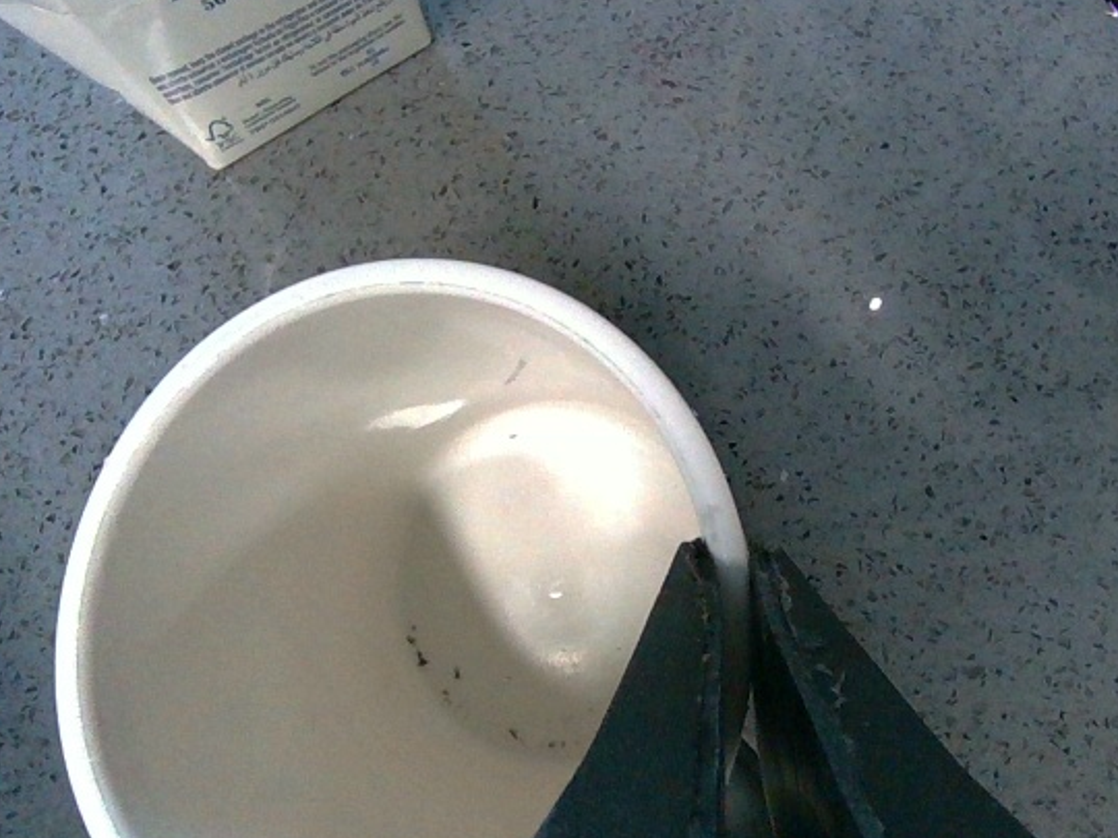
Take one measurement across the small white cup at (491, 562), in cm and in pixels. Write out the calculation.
Actual size ≈ 8.4 cm
Endpoints: (71, 562), (744, 562)
Apparent size = 744 - 71 = 673 px
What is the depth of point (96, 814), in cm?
9.6
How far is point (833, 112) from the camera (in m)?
0.236
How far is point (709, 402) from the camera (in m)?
0.211
